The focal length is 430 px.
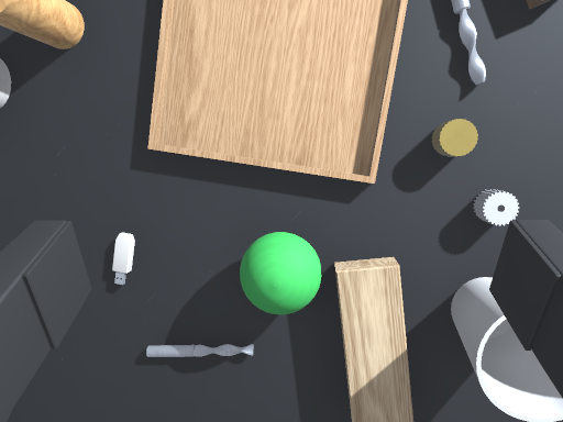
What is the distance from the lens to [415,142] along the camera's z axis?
364 millimetres

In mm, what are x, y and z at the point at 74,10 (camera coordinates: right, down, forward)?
(-176, -170, 367)

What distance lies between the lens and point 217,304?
1.311ft

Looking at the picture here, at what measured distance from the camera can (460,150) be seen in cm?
33.7

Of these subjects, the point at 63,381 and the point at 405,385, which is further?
the point at 63,381

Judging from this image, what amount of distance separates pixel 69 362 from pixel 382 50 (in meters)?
0.408

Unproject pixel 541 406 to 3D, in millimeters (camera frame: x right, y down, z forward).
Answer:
(175, 131, 291)

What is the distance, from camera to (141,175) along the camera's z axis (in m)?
0.391

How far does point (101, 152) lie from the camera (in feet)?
1.286

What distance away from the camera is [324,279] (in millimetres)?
386

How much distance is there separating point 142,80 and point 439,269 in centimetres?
30.8

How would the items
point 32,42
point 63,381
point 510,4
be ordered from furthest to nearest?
1. point 63,381
2. point 32,42
3. point 510,4

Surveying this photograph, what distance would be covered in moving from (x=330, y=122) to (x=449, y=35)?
117 millimetres

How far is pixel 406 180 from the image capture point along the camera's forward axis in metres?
0.369

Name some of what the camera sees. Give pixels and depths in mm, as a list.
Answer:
- tray (277, 82): 366 mm
- block (374, 340): 356 mm
- ball (280, 273): 322 mm
- cap (454, 137): 336 mm
- cup (503, 357): 346 mm
- gear (496, 207): 342 mm

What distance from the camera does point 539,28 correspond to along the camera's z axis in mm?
343

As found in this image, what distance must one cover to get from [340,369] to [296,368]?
40 millimetres

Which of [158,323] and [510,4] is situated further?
[158,323]
